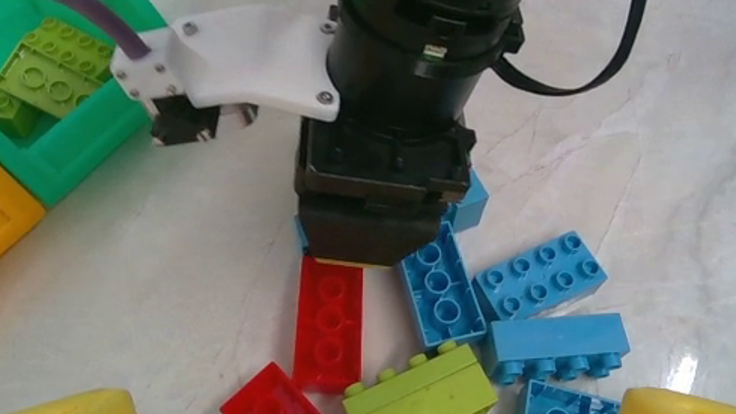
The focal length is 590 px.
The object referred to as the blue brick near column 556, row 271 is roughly sixty-three millimetres long.
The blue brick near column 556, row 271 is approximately thirty-one millimetres in width.
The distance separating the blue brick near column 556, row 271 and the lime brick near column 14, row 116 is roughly three hundred twenty-four millimetres.
